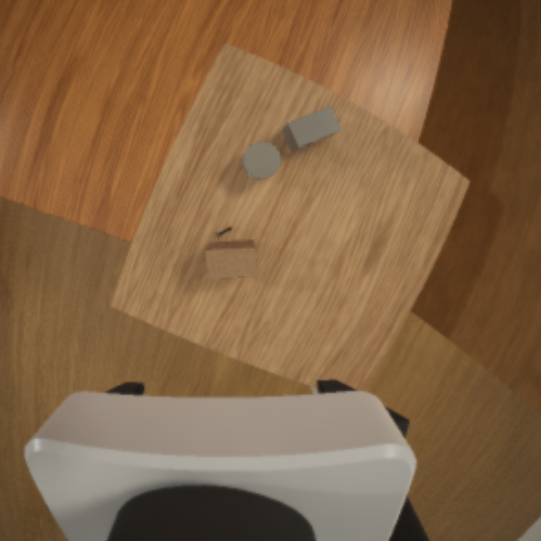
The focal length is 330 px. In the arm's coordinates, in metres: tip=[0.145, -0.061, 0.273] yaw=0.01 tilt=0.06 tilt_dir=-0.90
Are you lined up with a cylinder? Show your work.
Cylinder: pixel (262, 159)
Where the gripper would land: (233, 264)
Gap right in the image ≈ 0.039 m
Gap up in the image ≈ 0.124 m
Image right, in the arm's axes = (cos(yaw), sin(yaw)) = (cos(0.01), sin(0.01)) = (1.000, 0.010)
Image up, in the arm's axes = (-sin(yaw), cos(yaw)) = (-0.010, 1.000)
Move = gap right · image right + gap up · image up = 0.039 · (1.000, 0.010) + 0.124 · (-0.010, 1.000) = (0.038, 0.124) m
Goal = tip + move = (0.145, -0.061) + (0.038, 0.124) = (0.183, 0.063) m
Distance to move = √(0.038² + 0.124²) = 0.130 m
Lined up (within 0.02 m)? 0.130 ≥ 0.02, so no
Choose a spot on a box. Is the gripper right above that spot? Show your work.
Box: pixel (231, 260)
Where the gripper would land: (233, 264)
Gap right in the image ≈ -0.002 m
Gap up in the image ≈ 0.004 m
Image right, in the arm's axes = (cos(yaw), sin(yaw)) = (cos(0.01), sin(0.01)) = (1.000, 0.010)
Image up, in the arm's axes = (-sin(yaw), cos(yaw)) = (-0.010, 1.000)
Move = gap right · image right + gap up · image up = -0.002 · (1.000, 0.010) + 0.004 · (-0.010, 1.000) = (-0.002, 0.004) m
Goal = tip + move = (0.145, -0.061) + (-0.002, 0.004) = (0.143, -0.057) m
Distance to move = √((-0.002)² + 0.004²) = 0.004 m
Lined up (within 0.02 m)? 0.004 < 0.02, so yes
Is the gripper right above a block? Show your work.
Block: pixel (311, 128)
Where the gripper would land: (233, 264)
Gap right in the image ≈ 0.101 m
Gap up in the image ≈ 0.162 m
Image right, in the arm's axes = (cos(yaw), sin(yaw)) = (cos(0.01), sin(0.01)) = (1.000, 0.010)
Image up, in the arm's axes = (-sin(yaw), cos(yaw)) = (-0.010, 1.000)
Move = gap right · image right + gap up · image up = 0.101 · (1.000, 0.010) + 0.162 · (-0.010, 1.000) = (0.099, 0.163) m
Goal = tip + move = (0.145, -0.061) + (0.099, 0.163) = (0.244, 0.102) m
Distance to move = √(0.099² + 0.163²) = 0.191 m
Lined up (within 0.02 m)? 0.191 ≥ 0.02, so no
